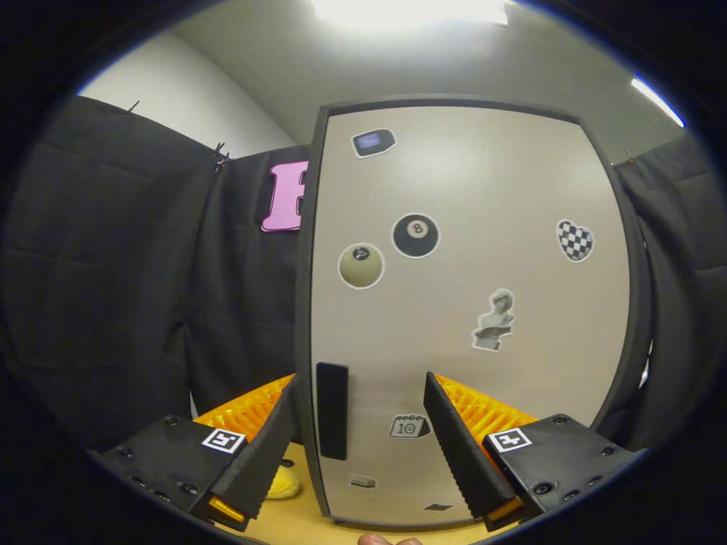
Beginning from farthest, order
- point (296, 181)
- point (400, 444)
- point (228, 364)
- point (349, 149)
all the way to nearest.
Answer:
point (296, 181), point (228, 364), point (349, 149), point (400, 444)

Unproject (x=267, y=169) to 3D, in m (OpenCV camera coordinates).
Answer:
(-0.443, -0.543, 0.980)

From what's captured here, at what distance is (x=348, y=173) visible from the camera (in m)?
0.255

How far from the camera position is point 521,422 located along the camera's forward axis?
0.234ft

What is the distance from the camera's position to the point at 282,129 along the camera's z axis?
2.373 meters

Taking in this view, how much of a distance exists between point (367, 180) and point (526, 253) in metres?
0.183

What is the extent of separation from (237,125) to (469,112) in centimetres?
225.7

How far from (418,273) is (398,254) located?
2.7cm

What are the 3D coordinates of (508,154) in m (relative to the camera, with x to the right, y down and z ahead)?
(0.159, -0.149, 0.207)

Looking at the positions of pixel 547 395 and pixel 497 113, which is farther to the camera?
pixel 497 113

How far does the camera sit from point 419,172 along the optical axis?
23.3 cm

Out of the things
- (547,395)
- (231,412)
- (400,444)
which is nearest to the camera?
(231,412)

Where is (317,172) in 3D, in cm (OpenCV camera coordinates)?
(-5.4, -13.5, 26.6)

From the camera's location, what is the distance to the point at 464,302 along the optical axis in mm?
209

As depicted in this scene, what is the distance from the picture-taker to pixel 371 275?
0.235 metres

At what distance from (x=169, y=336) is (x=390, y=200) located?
1.080 m

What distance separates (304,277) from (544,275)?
0.800 feet

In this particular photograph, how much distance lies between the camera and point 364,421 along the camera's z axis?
219 mm

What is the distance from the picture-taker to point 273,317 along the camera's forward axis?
0.827 meters

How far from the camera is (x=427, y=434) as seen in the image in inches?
7.90

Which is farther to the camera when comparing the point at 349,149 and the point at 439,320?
the point at 349,149

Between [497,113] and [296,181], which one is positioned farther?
[296,181]

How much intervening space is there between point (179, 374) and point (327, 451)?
37.24 inches
